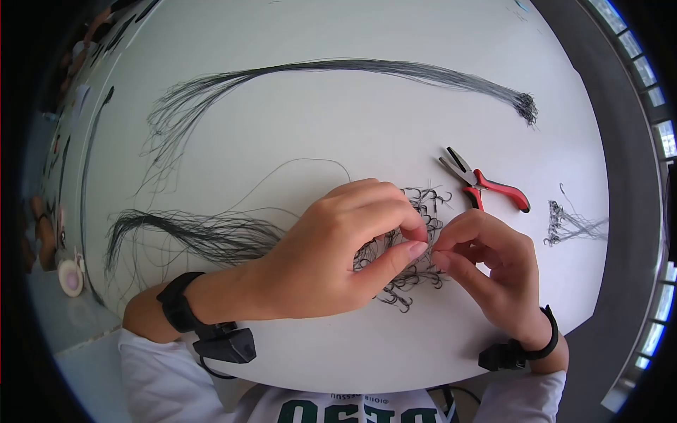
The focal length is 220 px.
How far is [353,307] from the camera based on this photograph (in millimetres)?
122

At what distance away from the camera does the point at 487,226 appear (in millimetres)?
121

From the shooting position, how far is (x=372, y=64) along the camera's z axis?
0.184 meters

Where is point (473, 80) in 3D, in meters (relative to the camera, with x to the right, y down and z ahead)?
(0.143, -0.158, 0.191)

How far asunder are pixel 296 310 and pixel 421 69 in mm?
249

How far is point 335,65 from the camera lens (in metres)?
0.183

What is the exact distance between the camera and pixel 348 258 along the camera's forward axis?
0.377ft

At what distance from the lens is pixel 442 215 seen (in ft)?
0.614

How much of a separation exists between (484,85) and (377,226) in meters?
0.229

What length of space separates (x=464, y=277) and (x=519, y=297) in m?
0.044

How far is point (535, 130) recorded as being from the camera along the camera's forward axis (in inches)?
7.73

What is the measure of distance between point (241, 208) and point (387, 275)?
5.55 inches

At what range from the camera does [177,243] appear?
0.570 feet

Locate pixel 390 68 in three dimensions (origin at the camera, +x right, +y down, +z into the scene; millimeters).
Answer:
(39, -150, 185)

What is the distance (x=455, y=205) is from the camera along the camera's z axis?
18.9 centimetres

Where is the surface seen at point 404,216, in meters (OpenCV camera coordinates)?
(0.031, 0.002, 0.128)
